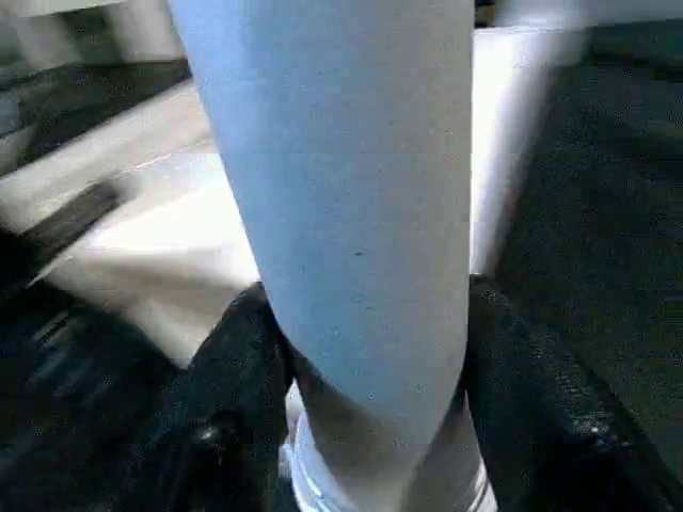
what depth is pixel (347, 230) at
~6.2 cm.

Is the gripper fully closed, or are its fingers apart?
The gripper is partly open, with its fingers apart around the pale object.

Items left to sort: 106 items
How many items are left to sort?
There are 106 items left to sort.

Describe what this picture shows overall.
A smooth, pale cylindrical object fills the middle of the view, with dark gripper fingers on either side of it near the bottom. The background is blurred, with bright white and tan surfaces on the left and a dark area on the right.

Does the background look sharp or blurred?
The background looks blurred.

